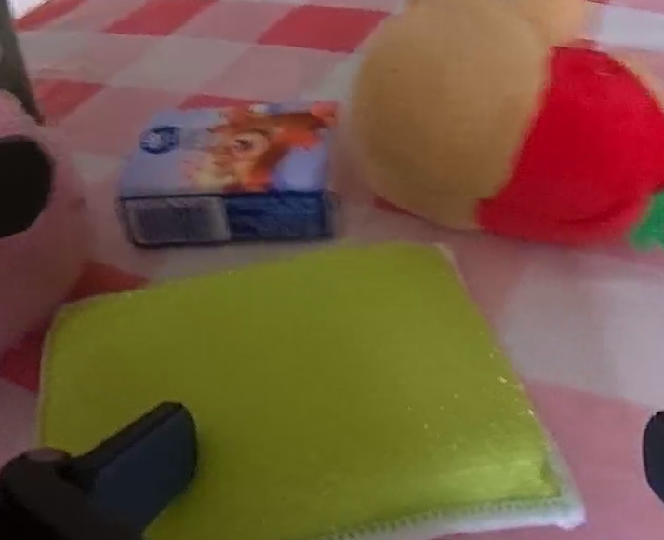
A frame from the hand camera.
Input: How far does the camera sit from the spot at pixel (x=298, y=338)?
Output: About 15.0 cm
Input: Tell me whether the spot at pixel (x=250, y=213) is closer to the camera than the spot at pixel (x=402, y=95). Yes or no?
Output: No
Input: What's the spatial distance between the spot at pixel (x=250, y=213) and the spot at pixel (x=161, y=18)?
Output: About 22.4 cm
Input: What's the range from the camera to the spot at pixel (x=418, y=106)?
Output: About 18.2 cm
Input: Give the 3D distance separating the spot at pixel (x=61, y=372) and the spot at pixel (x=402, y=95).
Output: About 11.3 cm
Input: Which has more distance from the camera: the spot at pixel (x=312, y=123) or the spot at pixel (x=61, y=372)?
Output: The spot at pixel (x=312, y=123)
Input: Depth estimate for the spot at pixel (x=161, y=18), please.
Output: About 38.2 cm
